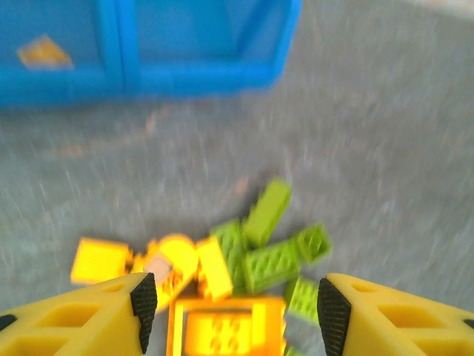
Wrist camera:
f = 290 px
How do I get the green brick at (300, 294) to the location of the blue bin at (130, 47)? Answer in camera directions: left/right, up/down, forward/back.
left 144 millimetres, up 214 millimetres and back 65 millimetres
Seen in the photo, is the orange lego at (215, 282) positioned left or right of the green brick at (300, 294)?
left
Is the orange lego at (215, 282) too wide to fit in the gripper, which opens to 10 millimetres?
yep
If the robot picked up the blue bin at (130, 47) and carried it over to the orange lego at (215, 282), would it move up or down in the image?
down
